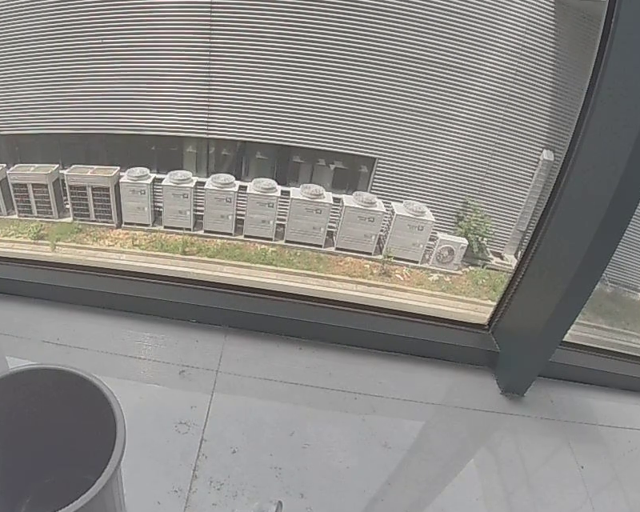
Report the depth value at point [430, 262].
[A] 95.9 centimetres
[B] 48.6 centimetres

[A]

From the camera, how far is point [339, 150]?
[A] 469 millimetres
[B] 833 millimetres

[B]

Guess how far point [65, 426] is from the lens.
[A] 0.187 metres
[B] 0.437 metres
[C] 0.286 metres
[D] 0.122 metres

[B]

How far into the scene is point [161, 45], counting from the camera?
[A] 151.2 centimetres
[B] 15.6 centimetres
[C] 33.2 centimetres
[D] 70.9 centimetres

[D]

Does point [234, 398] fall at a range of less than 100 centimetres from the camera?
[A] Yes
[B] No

[A]

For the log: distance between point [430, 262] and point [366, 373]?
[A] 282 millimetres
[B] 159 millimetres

[A]

